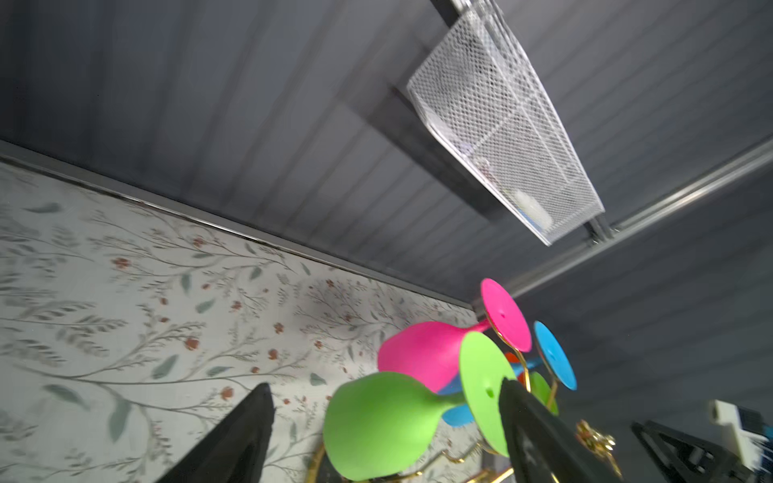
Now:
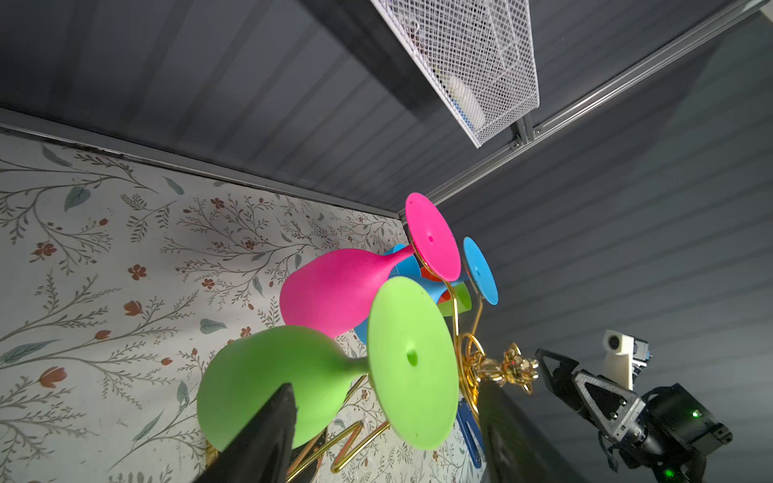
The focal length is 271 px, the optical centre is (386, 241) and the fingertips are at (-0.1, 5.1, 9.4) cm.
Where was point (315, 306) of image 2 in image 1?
[406, 364]
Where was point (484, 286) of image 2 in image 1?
[559, 369]
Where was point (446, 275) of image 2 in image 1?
[518, 346]
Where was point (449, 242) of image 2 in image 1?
[520, 321]
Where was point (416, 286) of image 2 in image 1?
[490, 342]
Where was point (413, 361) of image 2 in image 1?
[490, 394]
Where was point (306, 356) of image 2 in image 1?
[406, 391]
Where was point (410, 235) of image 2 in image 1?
[484, 313]
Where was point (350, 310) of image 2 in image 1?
[433, 370]
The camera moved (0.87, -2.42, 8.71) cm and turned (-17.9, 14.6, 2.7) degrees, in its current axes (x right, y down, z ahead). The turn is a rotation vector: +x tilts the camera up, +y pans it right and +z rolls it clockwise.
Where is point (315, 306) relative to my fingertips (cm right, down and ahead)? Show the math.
Same point in image 1: (406, 364)
Lens distortion: small, but non-square pixels can throw off triangulation
Estimated depth: about 24.6 cm
Right of the camera: about -6.5 cm
Down from the camera: about 5.5 cm
From the fingertips = (right, down, depth) - fingertips = (-6.5, 5.5, 24.6) - (-0.1, 5.1, 9.4) = (-6.4, 0.4, 15.2) cm
If I closed now, would that point be between the fingertips? no
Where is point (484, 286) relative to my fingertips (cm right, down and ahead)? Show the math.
Same point in image 1: (559, 369)
Lens distortion: small, but non-square pixels can throw off triangulation
Estimated depth: about 29.2 cm
Right of the camera: about 10.5 cm
Down from the camera: about 4.5 cm
From the fingertips = (right, down, depth) - fingertips = (10.5, 4.5, 29.2) - (-0.1, 5.1, 9.4) = (10.6, -0.6, 19.8) cm
If I closed now, would that point be between the fingertips? no
